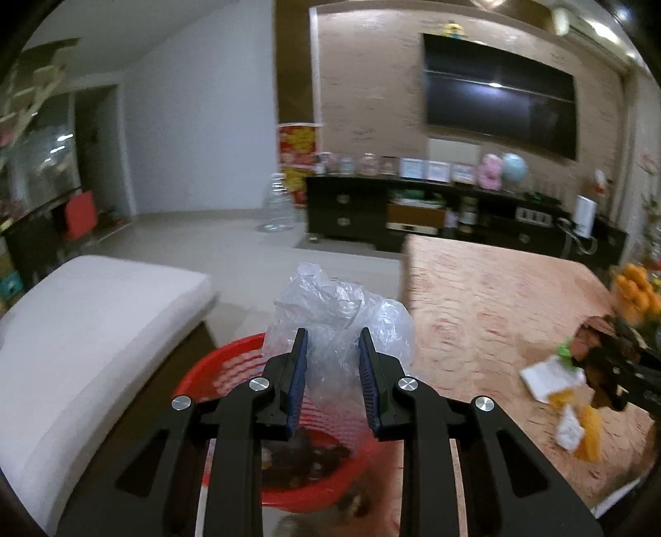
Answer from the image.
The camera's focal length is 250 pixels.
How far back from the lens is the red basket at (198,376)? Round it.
9 in.

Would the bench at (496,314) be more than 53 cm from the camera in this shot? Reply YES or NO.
NO.

